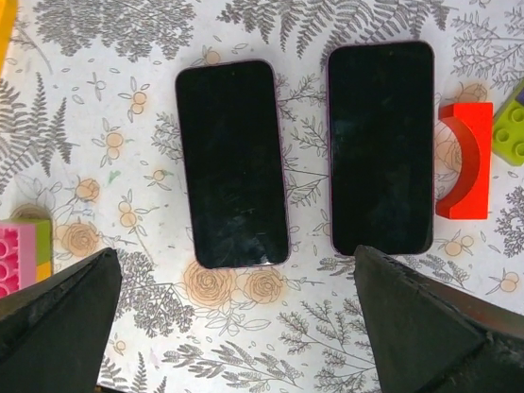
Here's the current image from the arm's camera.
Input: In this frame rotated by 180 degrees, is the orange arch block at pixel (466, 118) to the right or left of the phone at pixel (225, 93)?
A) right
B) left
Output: B)
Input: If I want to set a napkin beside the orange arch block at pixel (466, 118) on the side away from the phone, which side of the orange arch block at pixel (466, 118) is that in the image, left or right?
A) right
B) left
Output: A)
